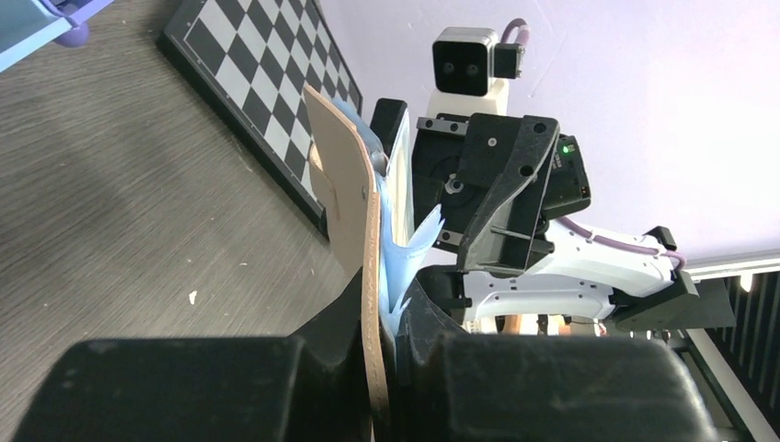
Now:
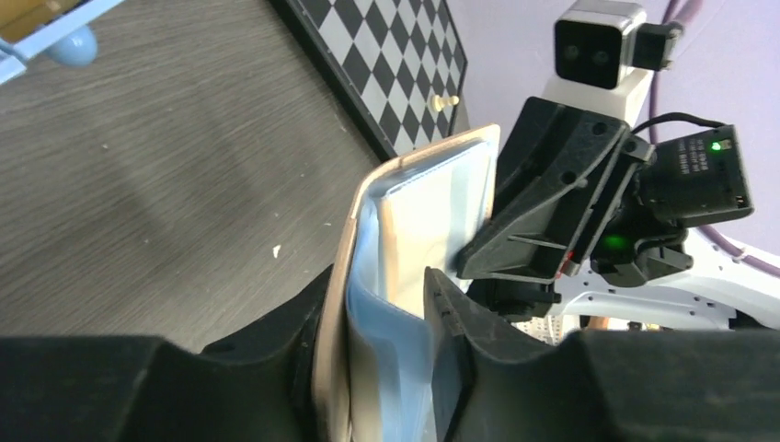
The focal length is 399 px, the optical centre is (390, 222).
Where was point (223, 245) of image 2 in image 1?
[135, 298]
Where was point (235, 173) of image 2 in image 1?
[141, 223]
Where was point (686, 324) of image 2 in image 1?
[579, 307]
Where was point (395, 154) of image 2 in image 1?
[303, 189]
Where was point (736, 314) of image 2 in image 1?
[613, 291]
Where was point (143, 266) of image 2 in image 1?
[44, 332]
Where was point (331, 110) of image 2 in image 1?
[235, 152]
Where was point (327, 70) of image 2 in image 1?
[228, 114]
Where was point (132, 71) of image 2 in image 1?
[14, 128]
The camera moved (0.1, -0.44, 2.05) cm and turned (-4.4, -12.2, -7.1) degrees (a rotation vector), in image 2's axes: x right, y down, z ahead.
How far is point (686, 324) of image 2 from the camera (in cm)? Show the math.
Match in image 1: (579, 307)
Lens distortion: small
Corrected for the turn = (579, 307) rotated by (4.4, 12.2, 7.1) degrees = (680, 315)
Parallax in y = 315 - 324 = -9 px, too small to triangulate
Depth ≈ 45.0 cm
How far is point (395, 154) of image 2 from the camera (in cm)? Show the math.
Match in image 1: (303, 189)
Lens distortion: small
Corrected for the turn = (303, 189) rotated by (4.4, 12.2, 7.1) degrees = (395, 154)
Parallax in x = 395 - 395 = 0 px, too small to triangulate
Depth ≈ 42.8 cm
